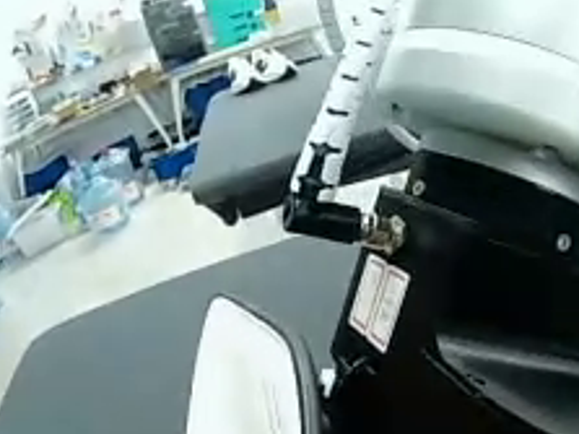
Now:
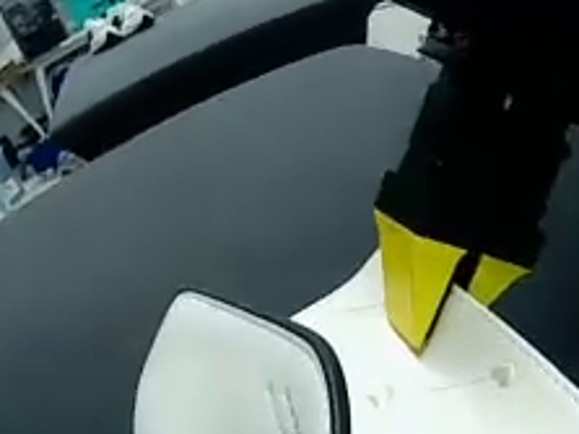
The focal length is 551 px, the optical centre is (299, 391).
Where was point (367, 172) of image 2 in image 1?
hidden
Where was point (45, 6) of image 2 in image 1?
[188, 20]
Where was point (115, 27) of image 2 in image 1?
[257, 72]
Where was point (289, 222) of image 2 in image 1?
hidden
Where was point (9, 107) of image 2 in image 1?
[139, 111]
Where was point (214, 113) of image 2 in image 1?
hidden
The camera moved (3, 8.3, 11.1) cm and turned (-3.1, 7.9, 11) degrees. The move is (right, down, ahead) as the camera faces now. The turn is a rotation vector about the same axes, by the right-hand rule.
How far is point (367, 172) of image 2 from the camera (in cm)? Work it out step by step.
Same point in image 1: hidden, so can't triangulate
Depth ≈ 34.4 cm
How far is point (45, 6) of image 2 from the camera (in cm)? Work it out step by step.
Same point in image 1: (188, 20)
Lens distortion: too large to triangulate
Depth ≈ 301.9 cm
